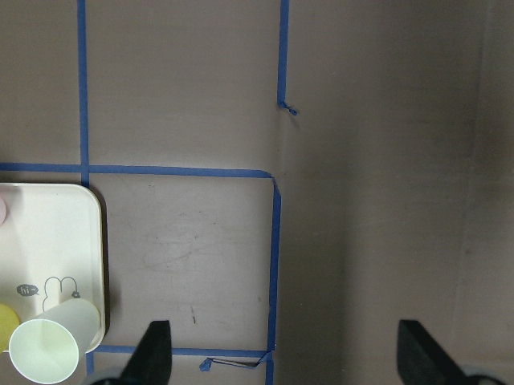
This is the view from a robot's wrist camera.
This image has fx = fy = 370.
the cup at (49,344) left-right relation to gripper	left
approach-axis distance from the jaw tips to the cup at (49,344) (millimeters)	277
